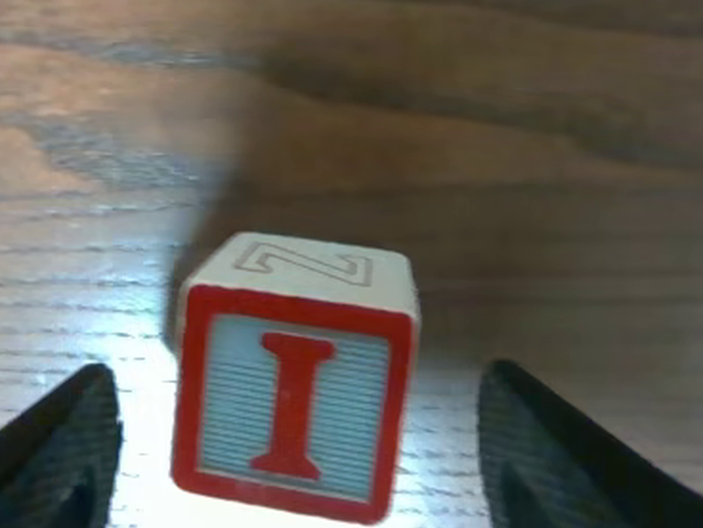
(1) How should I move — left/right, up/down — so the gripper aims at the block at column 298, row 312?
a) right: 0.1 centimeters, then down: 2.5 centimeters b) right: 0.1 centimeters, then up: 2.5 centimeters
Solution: b) right: 0.1 centimeters, then up: 2.5 centimeters
